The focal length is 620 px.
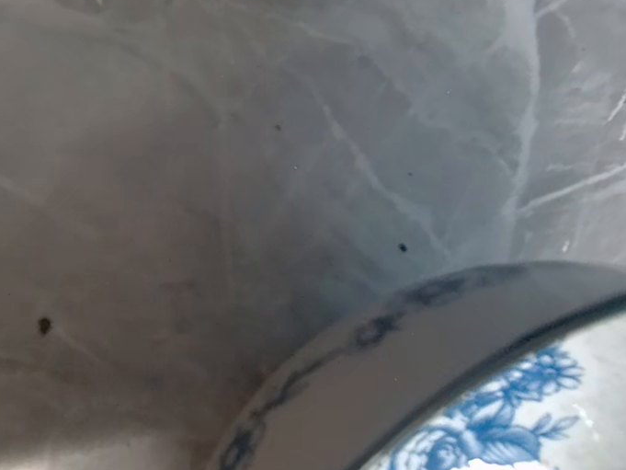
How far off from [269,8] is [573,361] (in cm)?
8.1

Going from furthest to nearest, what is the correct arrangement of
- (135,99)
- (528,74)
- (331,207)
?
(528,74) → (331,207) → (135,99)

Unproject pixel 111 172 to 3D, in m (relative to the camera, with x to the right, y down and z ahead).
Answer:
(-0.035, -0.010, 0.101)

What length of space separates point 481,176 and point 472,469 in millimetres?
60

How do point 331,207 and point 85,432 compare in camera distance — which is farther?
point 331,207

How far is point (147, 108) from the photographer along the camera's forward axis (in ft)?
0.34

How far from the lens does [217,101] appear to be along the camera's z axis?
0.358 ft

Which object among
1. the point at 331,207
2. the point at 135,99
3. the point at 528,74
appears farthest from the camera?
the point at 528,74

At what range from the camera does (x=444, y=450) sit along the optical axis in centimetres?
13.6

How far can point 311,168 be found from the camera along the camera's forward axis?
0.12 meters

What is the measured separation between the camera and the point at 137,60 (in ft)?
0.33

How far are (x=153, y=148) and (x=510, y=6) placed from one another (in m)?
0.08

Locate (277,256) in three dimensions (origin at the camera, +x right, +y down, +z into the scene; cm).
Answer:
(-0.8, 0.4, 12.3)

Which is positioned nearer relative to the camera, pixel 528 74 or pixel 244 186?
pixel 244 186

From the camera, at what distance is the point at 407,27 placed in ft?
0.42

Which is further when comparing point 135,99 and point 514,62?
point 514,62

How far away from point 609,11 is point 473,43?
0.04 metres

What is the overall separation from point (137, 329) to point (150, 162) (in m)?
0.03

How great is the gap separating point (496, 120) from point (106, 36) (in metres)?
0.09

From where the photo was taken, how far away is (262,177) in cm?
11.8

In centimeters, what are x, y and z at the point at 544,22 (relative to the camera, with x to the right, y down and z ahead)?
(4.7, -4.2, 15.0)

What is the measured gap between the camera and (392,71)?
0.13 meters

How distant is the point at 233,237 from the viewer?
0.12m
